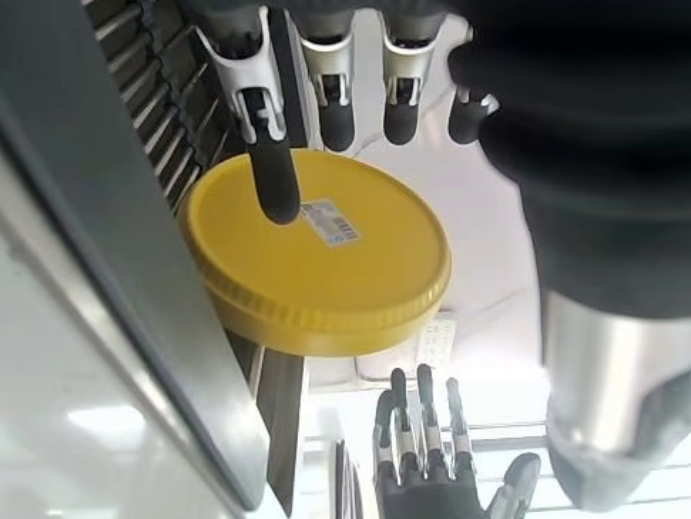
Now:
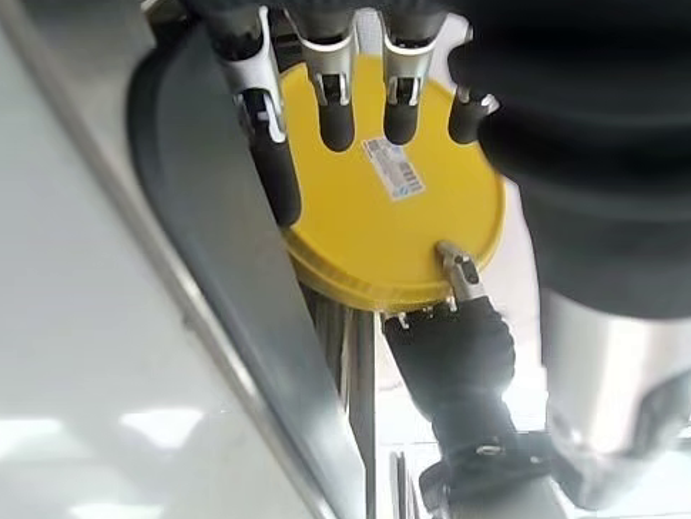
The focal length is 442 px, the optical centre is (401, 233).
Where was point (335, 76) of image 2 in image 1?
on the gripper
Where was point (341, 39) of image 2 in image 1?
on the gripper
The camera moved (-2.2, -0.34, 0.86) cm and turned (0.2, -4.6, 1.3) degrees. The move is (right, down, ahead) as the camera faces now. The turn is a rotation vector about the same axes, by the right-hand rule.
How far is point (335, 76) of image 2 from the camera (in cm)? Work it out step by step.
In image 1: it moves with the camera, so can't triangulate
Depth by eye ~ 15.6 cm
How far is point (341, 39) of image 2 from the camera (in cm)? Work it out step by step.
In image 1: it moves with the camera, so can't triangulate
Depth by eye ~ 13.2 cm
